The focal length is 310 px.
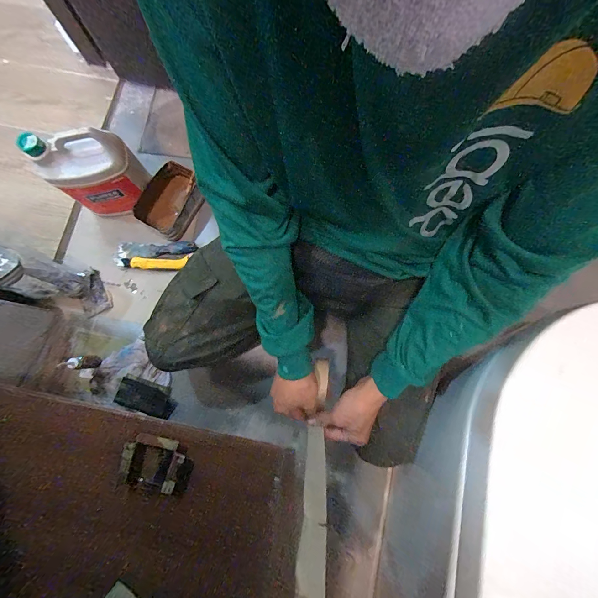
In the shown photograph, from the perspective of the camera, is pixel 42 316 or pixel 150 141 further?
pixel 150 141

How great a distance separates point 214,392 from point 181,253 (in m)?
0.37

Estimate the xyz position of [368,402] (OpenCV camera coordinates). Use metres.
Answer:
(0.101, 0.152, 0.451)

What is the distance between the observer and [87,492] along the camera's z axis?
2.055ft

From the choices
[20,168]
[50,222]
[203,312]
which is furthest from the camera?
[20,168]

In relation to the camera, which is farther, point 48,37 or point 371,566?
point 48,37

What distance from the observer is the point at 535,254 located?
0.977 feet

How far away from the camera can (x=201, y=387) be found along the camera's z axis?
768 mm

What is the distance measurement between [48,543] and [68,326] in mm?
462

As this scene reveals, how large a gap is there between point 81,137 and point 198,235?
310 millimetres

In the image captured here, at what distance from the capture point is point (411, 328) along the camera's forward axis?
0.41 meters

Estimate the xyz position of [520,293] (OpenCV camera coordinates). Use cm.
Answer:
(22.8, -0.6, 31.6)

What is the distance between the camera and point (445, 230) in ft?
1.36

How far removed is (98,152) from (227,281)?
450 millimetres

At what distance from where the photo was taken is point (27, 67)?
1129 mm

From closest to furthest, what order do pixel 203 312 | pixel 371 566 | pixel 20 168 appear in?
pixel 203 312
pixel 371 566
pixel 20 168

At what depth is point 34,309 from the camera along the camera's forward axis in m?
0.75

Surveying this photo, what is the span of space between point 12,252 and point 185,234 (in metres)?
0.41

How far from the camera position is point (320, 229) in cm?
39.3

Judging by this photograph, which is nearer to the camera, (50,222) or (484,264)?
(484,264)

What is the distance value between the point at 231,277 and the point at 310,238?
165mm

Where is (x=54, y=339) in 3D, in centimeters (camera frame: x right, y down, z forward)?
(-61.3, 10.1, 77.0)

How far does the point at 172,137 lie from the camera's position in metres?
0.89
